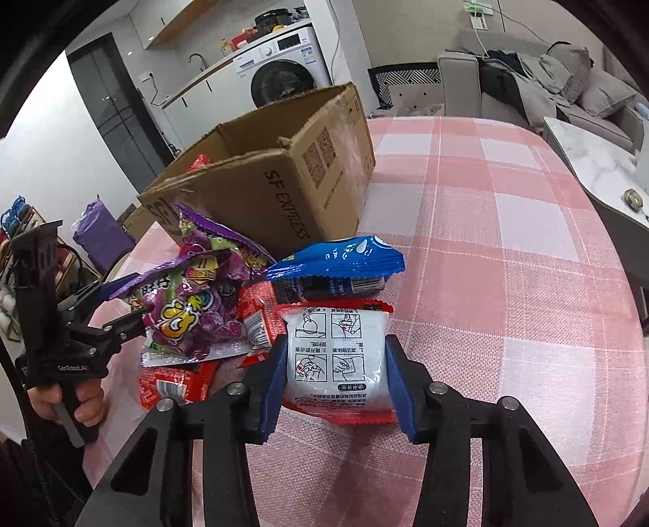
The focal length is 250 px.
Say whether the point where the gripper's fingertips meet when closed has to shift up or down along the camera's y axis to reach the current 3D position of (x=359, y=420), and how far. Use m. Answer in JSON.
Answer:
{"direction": "down", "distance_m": 0.031}

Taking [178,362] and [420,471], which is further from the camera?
[178,362]

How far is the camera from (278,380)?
0.090 meters

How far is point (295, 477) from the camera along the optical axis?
0.114 meters

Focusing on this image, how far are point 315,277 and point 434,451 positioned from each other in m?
0.099

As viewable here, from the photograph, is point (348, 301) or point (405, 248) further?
point (405, 248)

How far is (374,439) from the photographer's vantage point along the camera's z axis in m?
0.121

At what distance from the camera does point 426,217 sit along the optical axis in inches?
8.48

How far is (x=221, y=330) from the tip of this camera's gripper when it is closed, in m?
0.082

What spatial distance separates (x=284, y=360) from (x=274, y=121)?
11.28 inches

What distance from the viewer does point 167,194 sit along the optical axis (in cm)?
17.3

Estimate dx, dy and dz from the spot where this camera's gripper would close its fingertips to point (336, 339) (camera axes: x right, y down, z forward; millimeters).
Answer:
(-1, -10, -19)

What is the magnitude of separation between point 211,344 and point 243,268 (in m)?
0.062

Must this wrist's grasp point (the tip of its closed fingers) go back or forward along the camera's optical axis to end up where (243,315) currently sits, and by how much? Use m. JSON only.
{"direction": "forward", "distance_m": 0.031}

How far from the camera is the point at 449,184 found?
0.238 m

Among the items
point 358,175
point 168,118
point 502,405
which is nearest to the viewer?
point 502,405

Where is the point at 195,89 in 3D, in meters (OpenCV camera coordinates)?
(-1.454, -1.976, 1.691)

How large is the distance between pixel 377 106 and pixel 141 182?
8.798 feet

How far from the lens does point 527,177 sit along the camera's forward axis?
21.7cm

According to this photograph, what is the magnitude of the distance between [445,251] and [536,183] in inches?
7.03

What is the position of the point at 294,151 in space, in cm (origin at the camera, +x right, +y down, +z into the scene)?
(-2.2, -6.9, 12.0)

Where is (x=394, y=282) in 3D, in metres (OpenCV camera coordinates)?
(0.043, 0.001, 0.183)

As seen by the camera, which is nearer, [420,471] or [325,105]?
[420,471]

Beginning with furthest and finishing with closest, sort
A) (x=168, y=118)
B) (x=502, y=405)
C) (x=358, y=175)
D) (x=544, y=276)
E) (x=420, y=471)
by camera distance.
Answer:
1. (x=168, y=118)
2. (x=358, y=175)
3. (x=544, y=276)
4. (x=420, y=471)
5. (x=502, y=405)

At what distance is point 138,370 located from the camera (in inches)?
7.36

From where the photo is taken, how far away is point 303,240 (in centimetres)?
17.2

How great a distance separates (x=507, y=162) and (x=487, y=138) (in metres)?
0.082
